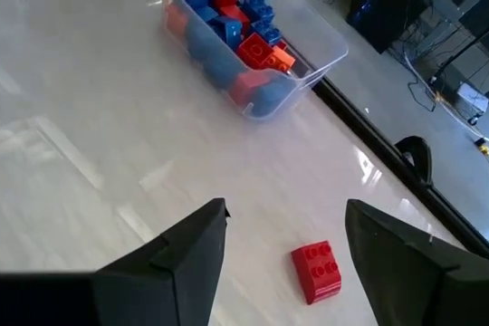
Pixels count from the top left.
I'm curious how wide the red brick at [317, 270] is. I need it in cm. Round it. 4 centimeters
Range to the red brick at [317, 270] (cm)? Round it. 26 centimeters
